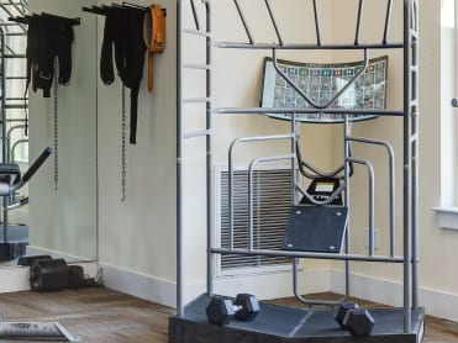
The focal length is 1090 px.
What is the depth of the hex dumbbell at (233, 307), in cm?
523.8
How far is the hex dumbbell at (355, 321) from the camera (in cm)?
493.4
